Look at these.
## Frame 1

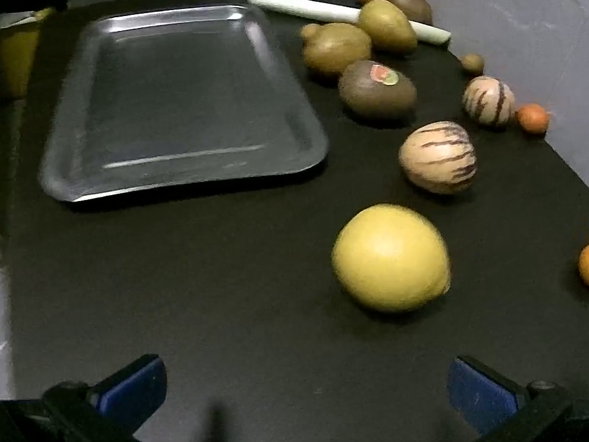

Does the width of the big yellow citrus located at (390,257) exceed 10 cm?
no
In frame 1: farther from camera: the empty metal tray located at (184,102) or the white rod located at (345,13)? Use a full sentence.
In terms of distance to the camera, between the empty metal tray located at (184,102) and the white rod located at (345,13) the larger belongs to the white rod.
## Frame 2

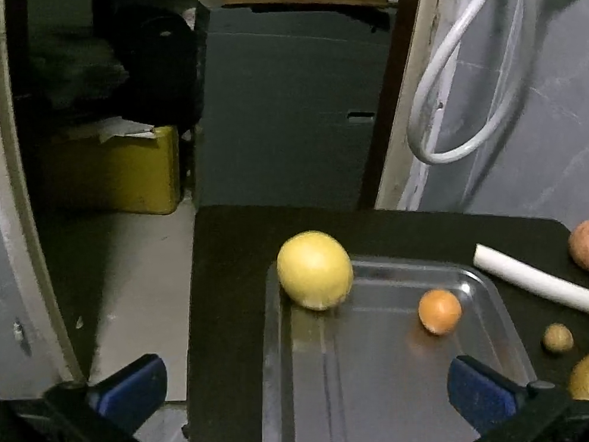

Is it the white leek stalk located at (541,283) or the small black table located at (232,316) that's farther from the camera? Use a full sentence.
Of the white leek stalk located at (541,283) and the small black table located at (232,316), the more remote from the camera is the white leek stalk.
